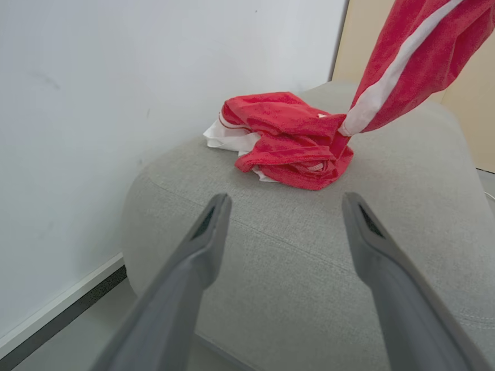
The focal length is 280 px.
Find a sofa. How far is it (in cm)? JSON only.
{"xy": [298, 284], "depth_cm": 30.8}
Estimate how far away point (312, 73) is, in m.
1.266
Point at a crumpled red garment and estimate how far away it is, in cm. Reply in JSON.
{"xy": [285, 139], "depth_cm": 35.9}
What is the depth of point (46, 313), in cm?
44.7
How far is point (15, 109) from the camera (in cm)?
33.3
